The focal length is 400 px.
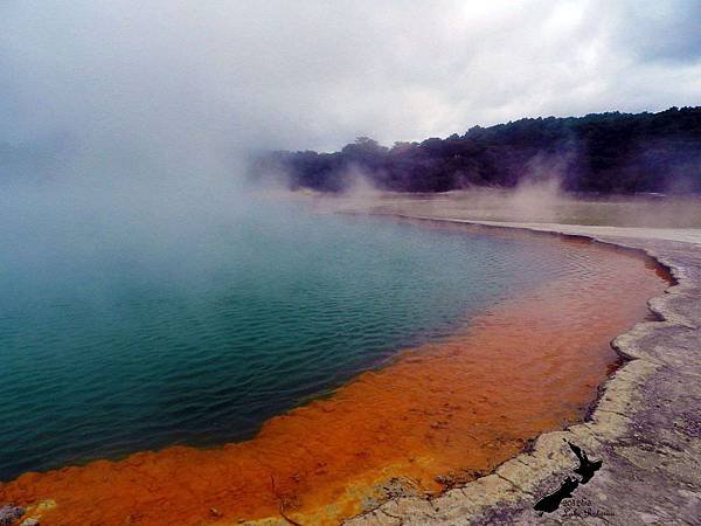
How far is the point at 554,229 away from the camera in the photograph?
3300 centimetres

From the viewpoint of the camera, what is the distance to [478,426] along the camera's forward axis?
25.8 feet

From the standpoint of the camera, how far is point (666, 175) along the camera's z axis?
62.1 meters

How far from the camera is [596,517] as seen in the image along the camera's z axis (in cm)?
501

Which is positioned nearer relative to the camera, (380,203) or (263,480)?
(263,480)

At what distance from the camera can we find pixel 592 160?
7231 centimetres

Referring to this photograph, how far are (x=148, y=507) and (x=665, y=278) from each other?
2128 centimetres

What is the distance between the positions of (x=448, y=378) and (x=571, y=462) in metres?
4.01

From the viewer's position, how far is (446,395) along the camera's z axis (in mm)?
9109

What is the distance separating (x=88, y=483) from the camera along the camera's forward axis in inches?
262

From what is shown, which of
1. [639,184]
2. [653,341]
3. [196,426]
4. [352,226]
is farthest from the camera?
[639,184]

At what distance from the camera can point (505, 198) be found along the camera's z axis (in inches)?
2709

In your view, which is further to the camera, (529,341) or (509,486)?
(529,341)

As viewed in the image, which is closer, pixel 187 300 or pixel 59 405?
pixel 59 405

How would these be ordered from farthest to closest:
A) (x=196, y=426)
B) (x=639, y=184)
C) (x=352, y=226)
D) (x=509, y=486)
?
(x=639, y=184), (x=352, y=226), (x=196, y=426), (x=509, y=486)

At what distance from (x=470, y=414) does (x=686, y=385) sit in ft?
14.5

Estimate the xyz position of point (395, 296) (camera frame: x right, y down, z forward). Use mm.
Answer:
(1908, 1412, 16797)

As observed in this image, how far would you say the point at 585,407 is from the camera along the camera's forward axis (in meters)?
8.26

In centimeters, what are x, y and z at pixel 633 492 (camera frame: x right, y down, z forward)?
(383, 310, 536)

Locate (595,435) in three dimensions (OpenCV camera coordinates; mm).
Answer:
(4157, 2927, 6727)

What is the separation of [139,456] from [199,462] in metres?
1.22

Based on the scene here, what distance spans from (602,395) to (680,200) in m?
63.6

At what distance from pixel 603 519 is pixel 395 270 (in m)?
16.6
